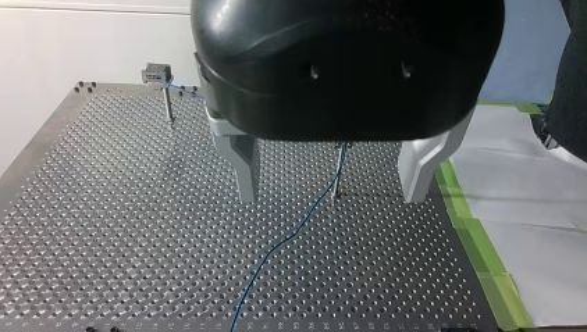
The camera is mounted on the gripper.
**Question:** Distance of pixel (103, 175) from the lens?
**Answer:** The range from the camera to pixel (103, 175) is 76.6 centimeters.

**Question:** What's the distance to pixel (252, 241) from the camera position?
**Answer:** Seen from the camera, pixel (252, 241) lies at a depth of 66.1 centimeters.

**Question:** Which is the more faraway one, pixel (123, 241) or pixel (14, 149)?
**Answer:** For pixel (123, 241) versus pixel (14, 149), the deeper object is pixel (14, 149).

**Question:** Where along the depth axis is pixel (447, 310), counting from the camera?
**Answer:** The image puts pixel (447, 310) at a depth of 57.7 centimeters.

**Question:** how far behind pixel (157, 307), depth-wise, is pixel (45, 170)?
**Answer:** The depth of pixel (45, 170) exceeds that of pixel (157, 307) by 21.0 centimeters.

